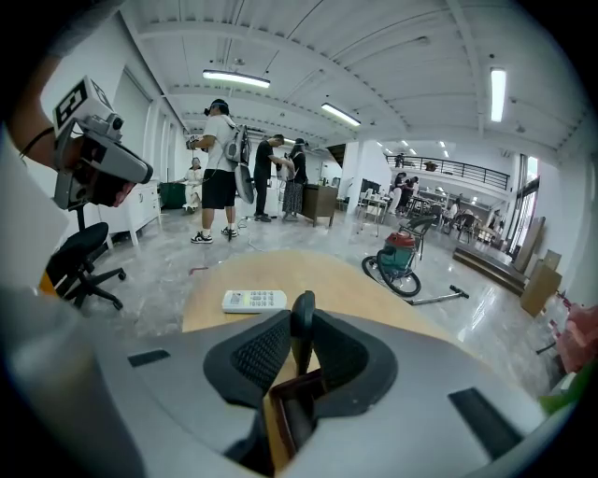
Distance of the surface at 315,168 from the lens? 5.09 m
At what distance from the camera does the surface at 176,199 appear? 2.68 m
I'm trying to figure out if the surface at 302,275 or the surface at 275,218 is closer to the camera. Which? The surface at 302,275
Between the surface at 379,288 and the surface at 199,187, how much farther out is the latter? 2.19 m
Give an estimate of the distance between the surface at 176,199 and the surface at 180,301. 3.31 m
